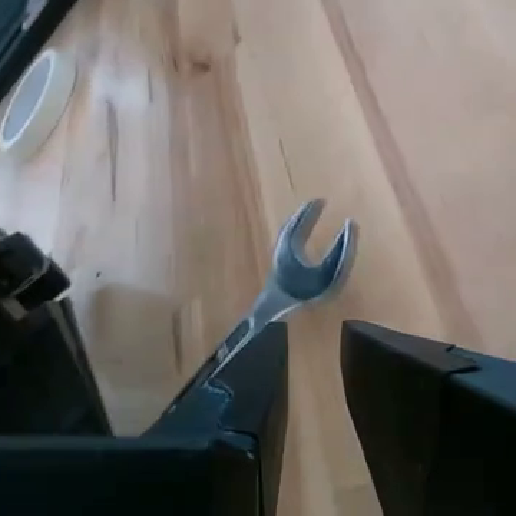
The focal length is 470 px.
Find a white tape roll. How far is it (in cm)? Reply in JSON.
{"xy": [52, 65], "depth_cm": 39.0}
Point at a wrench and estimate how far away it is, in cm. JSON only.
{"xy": [303, 281], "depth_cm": 14.9}
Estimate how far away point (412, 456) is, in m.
0.074
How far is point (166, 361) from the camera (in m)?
0.190
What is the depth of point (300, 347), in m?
0.148
